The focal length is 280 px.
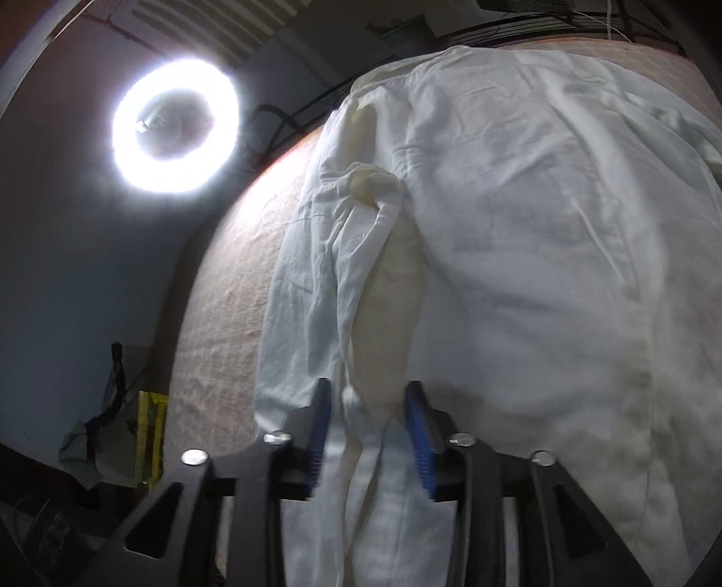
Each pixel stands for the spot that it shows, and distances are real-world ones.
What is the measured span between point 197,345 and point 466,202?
0.429m

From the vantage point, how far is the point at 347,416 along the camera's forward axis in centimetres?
13.4

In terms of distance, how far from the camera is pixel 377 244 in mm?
144

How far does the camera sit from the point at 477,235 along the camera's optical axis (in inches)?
5.54

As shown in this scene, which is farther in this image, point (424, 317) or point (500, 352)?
point (424, 317)

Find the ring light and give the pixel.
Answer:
(176,126)

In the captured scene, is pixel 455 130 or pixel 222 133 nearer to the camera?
pixel 455 130

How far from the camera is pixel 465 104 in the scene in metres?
0.184

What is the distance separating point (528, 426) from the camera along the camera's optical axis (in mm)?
94

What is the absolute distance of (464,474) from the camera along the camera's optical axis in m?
0.065

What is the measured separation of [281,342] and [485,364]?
0.141 m

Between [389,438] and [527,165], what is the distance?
0.580ft

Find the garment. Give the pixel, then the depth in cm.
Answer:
(518, 235), 12.5 cm

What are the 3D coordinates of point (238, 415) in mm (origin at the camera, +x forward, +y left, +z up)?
(240, 119, -104)

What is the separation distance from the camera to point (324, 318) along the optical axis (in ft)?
0.537

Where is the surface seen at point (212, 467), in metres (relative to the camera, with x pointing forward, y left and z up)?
(0.064, 0.044, -0.047)

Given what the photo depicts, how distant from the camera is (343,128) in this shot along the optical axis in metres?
0.250

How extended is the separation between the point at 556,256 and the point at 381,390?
0.109 meters
